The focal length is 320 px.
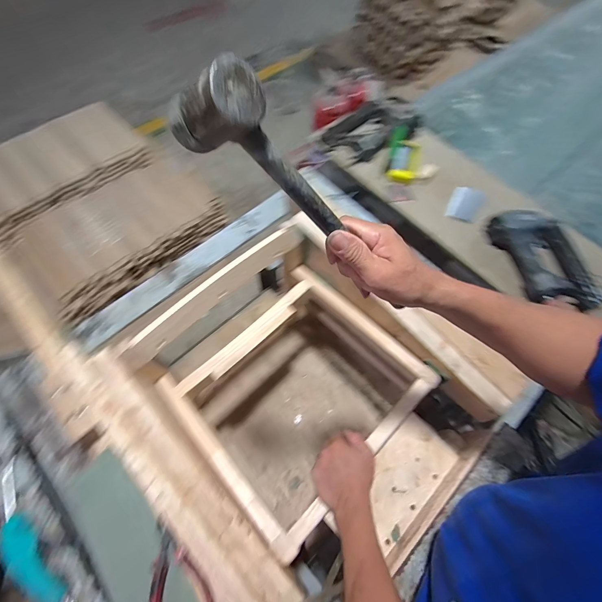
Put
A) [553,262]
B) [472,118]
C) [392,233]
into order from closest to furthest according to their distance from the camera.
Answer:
[392,233] → [553,262] → [472,118]

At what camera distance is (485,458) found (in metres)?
0.56

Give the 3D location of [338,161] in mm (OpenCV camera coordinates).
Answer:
(97, -359, 818)

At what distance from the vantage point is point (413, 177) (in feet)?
2.51

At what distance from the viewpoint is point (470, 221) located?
73.6 cm

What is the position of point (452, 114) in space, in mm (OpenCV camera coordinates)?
(571, -702, 1197)

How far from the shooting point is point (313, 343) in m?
1.15

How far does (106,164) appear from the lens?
1.46 metres

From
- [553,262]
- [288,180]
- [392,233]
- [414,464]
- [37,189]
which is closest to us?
[288,180]

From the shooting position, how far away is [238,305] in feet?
4.90

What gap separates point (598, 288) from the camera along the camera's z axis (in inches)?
25.45

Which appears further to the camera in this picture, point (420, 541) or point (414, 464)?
point (414, 464)

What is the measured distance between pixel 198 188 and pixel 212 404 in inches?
39.47

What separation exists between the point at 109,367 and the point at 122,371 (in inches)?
0.91

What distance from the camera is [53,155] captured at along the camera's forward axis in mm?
1429

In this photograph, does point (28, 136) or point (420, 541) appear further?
point (28, 136)

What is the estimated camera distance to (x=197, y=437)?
1.998 feet

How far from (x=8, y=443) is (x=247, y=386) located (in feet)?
2.03

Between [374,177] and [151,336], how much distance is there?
61.9 cm

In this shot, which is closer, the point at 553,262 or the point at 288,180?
the point at 288,180

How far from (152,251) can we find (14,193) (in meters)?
0.68

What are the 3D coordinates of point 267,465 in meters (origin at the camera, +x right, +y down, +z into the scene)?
(-0.098, 0.490, 0.946)

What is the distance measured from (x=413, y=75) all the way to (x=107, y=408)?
2595mm
